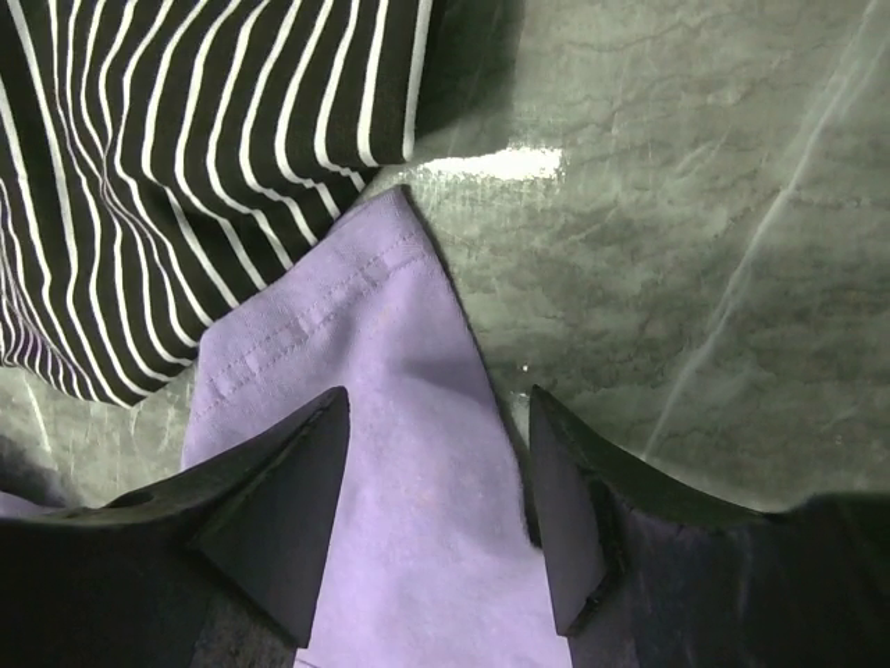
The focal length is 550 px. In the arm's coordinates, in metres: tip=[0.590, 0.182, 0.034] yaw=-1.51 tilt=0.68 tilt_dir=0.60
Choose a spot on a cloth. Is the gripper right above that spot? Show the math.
Cloth: pixel (187, 142)
Where the gripper would land: (451, 385)
Gap right in the picture ≈ -0.052 m
Gap up in the picture ≈ 0.066 m
Picture right, in the arm's axes = (cos(yaw), sin(yaw)) = (cos(-1.51), sin(-1.51)) = (0.061, -0.998)
Picture up, in the arm's axes = (-sin(yaw), cos(yaw)) = (0.998, 0.061)
Move = gap right × picture right + gap up × picture up = -0.052 × (0.061, -0.998) + 0.066 × (0.998, 0.061) = (0.063, 0.056) m
Target = tip + move = (0.590, 0.182) + (0.063, 0.056) = (0.653, 0.238) m
Distance to move = √(0.063² + 0.056²) = 0.084 m
Lined up (within 0.02 m)? 0.084 ≥ 0.02, so no
